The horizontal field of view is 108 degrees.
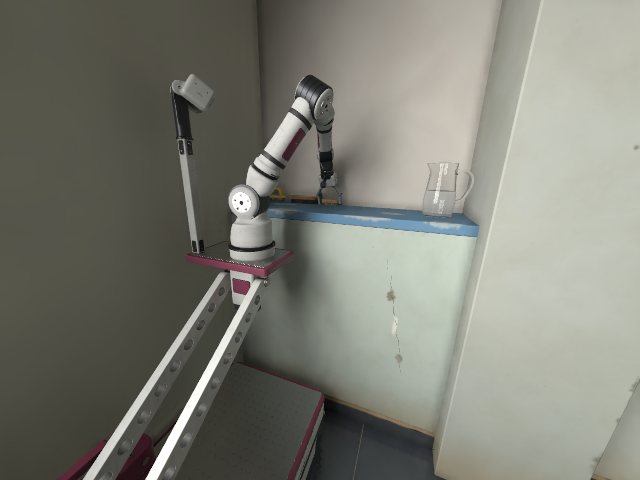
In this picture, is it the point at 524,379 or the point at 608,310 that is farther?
the point at 524,379

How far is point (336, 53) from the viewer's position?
3.576 ft

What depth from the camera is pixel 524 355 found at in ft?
2.458

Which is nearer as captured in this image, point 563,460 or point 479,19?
point 563,460

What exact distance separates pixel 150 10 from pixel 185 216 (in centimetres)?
65.5

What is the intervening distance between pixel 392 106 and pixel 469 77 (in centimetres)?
30.3

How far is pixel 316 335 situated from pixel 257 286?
54.3cm

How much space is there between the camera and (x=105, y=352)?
0.720 meters

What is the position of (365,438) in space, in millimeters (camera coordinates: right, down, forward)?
(220, 958, 1123)

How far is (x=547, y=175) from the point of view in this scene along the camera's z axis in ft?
2.035

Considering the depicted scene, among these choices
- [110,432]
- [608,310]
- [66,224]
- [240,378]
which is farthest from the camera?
[240,378]

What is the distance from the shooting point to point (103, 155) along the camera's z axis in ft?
2.163

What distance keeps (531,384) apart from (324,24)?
1.649 meters

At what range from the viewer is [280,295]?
46.63 inches

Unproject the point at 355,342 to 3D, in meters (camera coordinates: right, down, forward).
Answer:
(0.167, 0.482, 1.095)

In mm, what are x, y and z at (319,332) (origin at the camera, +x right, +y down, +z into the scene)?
(-2, 459, 1155)

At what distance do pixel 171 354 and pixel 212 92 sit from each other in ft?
2.650

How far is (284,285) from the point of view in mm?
1160

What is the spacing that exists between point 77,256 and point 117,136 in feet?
1.177

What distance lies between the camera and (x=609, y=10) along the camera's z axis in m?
0.515

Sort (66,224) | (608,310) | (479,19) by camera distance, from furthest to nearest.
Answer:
(479,19), (608,310), (66,224)

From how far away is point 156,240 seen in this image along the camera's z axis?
2.719 feet

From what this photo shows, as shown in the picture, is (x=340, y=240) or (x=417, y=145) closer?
(x=340, y=240)
